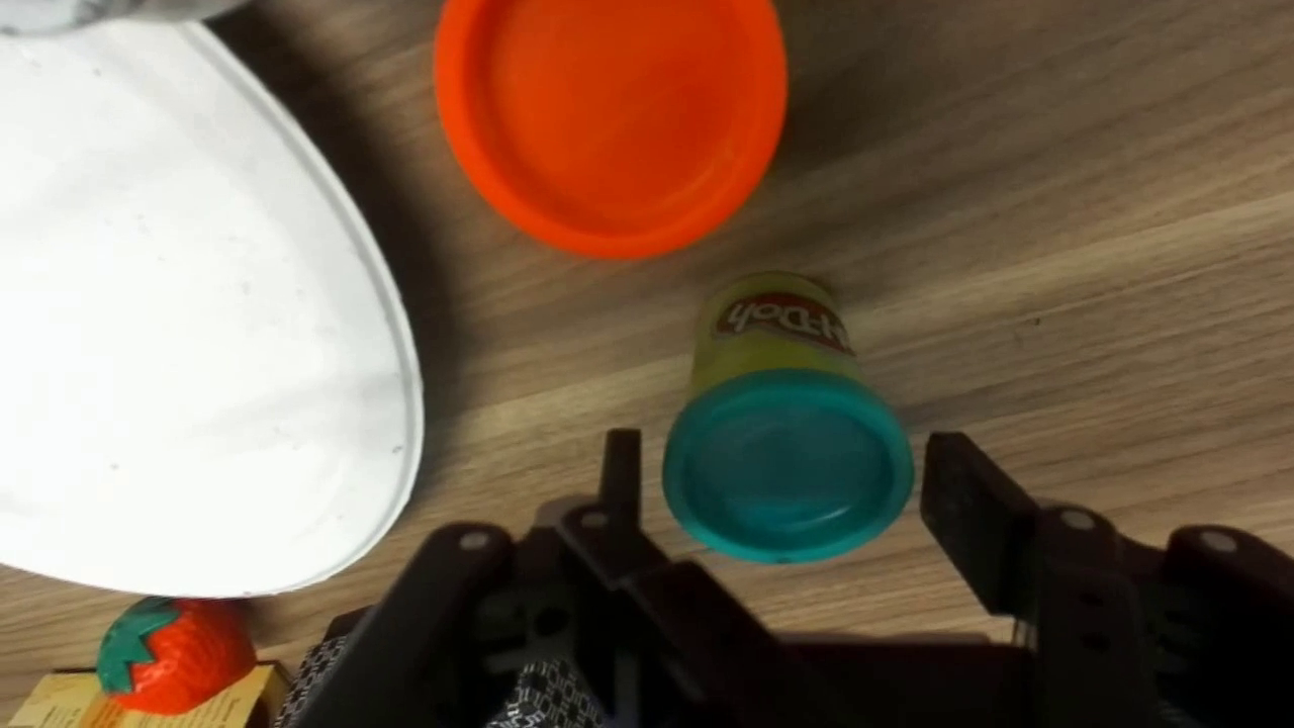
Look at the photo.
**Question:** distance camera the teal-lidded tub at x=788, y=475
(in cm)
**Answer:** Its depth is about 14.5 centimetres.

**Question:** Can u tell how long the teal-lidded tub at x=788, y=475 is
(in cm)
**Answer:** I make the teal-lidded tub at x=788, y=475 about 6.5 centimetres.

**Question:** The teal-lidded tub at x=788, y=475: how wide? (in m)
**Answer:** Around 0.043 metres, I'd say.

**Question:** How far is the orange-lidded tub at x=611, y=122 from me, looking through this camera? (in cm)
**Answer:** It's 11.2 centimetres away.

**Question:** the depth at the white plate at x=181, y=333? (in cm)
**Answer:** The depth is 20.6 centimetres.

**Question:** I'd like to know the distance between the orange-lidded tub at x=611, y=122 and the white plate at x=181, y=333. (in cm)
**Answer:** Straight line: 15.8 centimetres.

